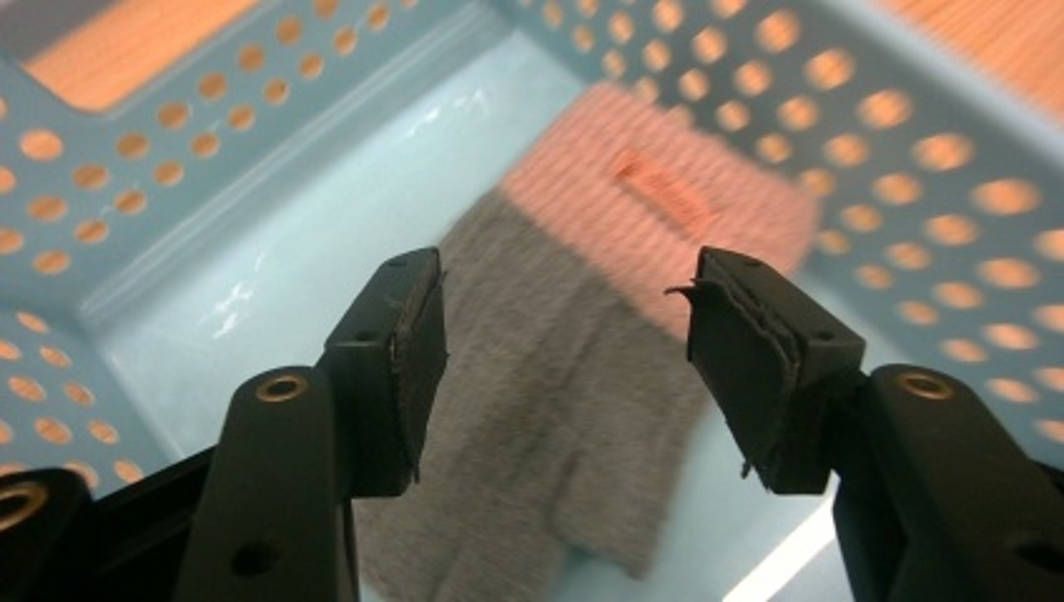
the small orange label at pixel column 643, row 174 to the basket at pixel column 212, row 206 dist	6.0 inches
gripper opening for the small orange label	0.5 inches
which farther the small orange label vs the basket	the basket
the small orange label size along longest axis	1.2 inches
